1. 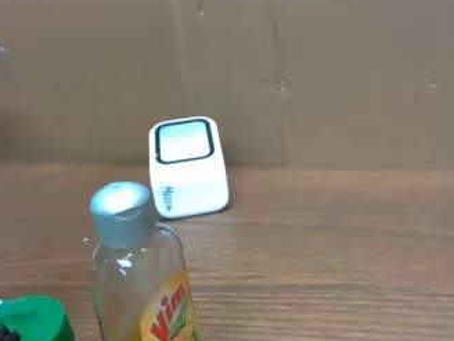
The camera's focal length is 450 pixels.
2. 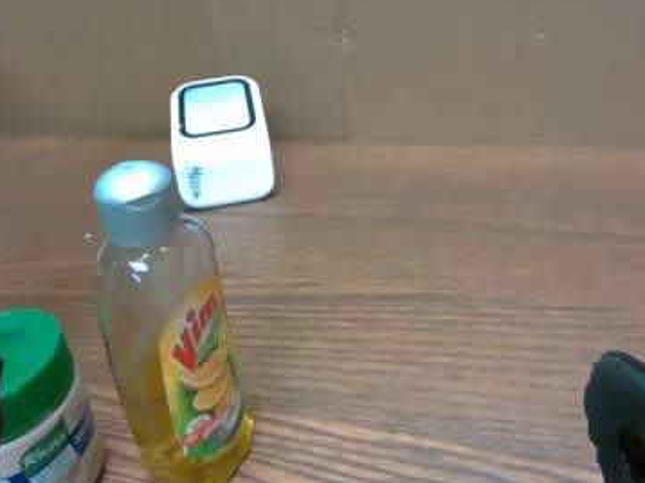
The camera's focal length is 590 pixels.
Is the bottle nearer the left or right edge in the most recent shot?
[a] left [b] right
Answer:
a
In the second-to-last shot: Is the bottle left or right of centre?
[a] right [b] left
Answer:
b
